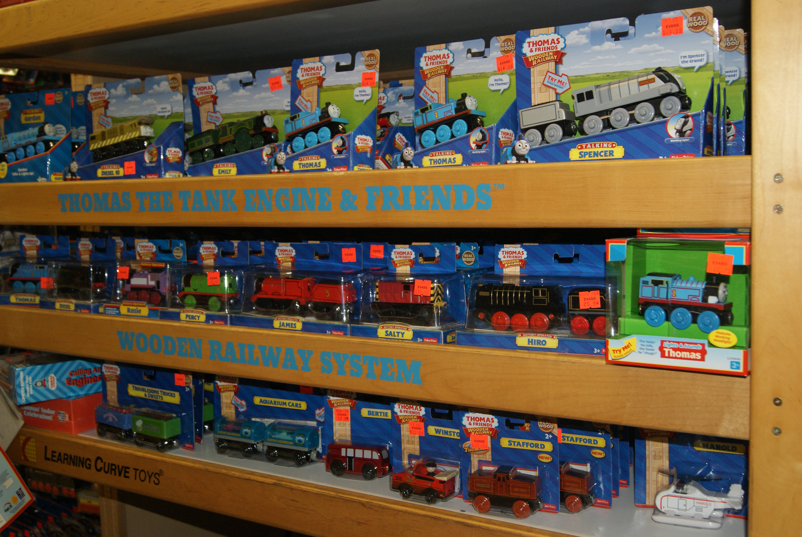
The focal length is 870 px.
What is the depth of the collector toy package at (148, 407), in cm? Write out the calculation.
Edges: (96, 410), (195, 411)
True size ≈ 12.9 cm
Size in the image = √((195 − 96)² + (411 − 410)²) = 99 px
Distance = focal length × true size ÷ size in the image = 870 × 12.9 ÷ 99 = 113.4 cm
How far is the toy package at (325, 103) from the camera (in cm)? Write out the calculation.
Edges: (332, 54), (332, 171)
True size ≈ 13.6 cm
Size in the image = 171 − 54 = 117 px
Distance = focal length × true size ÷ size in the image = 870 × 13.6 ÷ 117 = 101.1 cm
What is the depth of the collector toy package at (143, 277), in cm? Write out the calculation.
Edges: (101, 310), (183, 240)
True size ≈ 13.9 cm
Size in the image = √((183 − 101)² + (310 − 240)²) = 108 px
Distance = focal length × true size ÷ size in the image = 870 × 13.9 ÷ 108 = 112.0 cm
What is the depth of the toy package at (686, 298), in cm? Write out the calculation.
Edges: (608, 306), (750, 306)
True size ≈ 12.2 cm
Size in the image = 750 − 608 = 142 px
Distance = focal length × true size ÷ size in the image = 870 × 12.2 ÷ 142 = 74.7 cm
